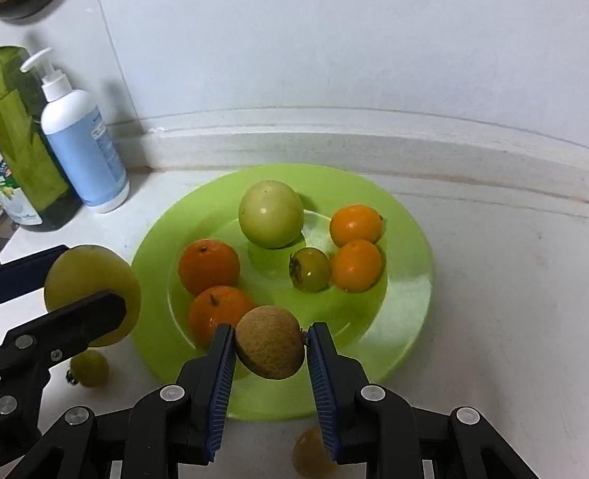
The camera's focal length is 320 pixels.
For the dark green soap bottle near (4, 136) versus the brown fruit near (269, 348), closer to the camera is the brown fruit.
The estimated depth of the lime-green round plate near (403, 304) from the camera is 19.6 cm.
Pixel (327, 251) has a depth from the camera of 24.5 cm.
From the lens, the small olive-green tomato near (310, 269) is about 20.6 cm away.
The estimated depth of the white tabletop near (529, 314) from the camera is 19.5 cm.
